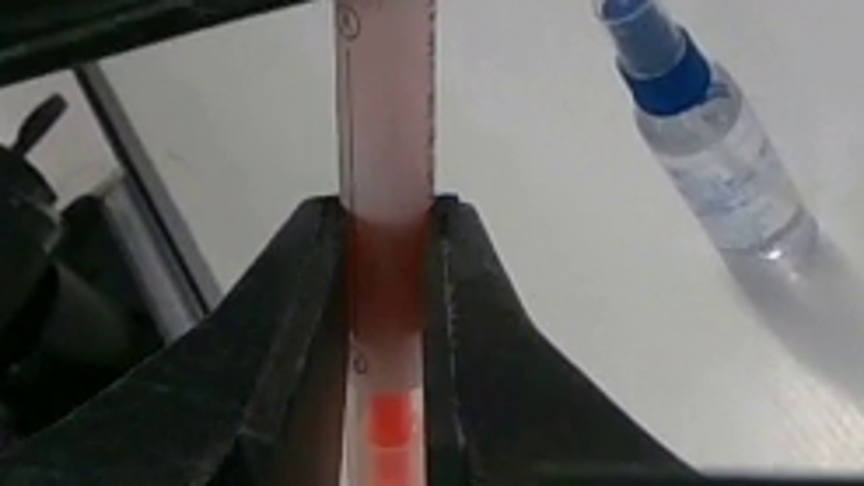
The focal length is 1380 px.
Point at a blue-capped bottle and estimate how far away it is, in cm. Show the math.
Pixel: (701, 124)
Endpoints: (653, 153), (742, 97)
Apparent span = sqrt((742 - 653)^2 + (153 - 97)^2) = 105 px
Real span ≈ 3.0 cm
Depth = focal length * real span / apparent span = 1380 * 3.0 / 105 = 39.4 cm
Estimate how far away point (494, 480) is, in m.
0.076
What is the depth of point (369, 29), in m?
0.127
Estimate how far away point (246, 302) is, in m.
0.110
